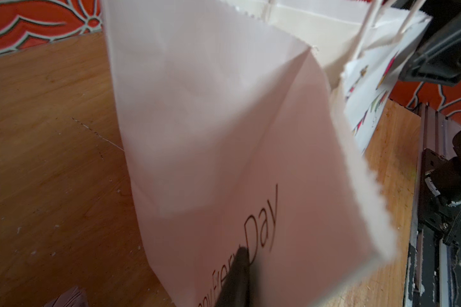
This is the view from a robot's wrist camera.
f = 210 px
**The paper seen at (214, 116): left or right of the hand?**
left

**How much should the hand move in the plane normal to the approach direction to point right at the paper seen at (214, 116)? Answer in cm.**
1.8 left, 5.5 up

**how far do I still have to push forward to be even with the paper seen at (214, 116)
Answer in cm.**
1.9

